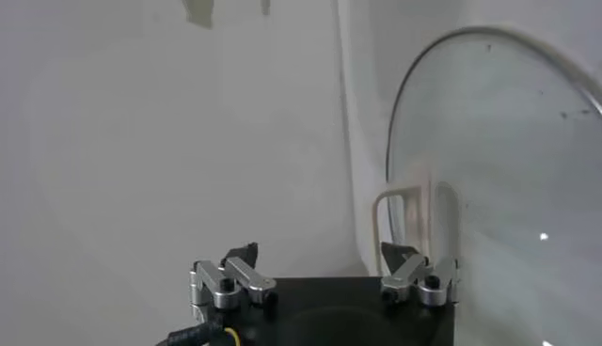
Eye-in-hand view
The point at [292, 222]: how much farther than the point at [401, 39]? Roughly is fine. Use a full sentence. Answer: The camera's distance to the point at [292, 222] is greater than its distance to the point at [401, 39] by 33 cm.
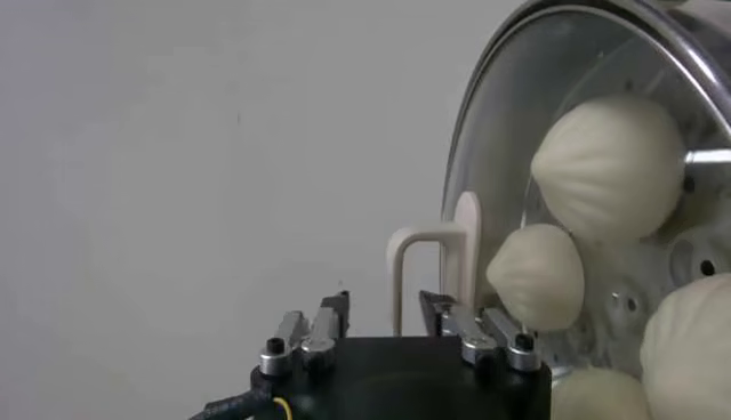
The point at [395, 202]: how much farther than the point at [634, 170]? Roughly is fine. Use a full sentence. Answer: The camera's distance to the point at [395, 202] is greater than its distance to the point at [634, 170] by 35 cm.
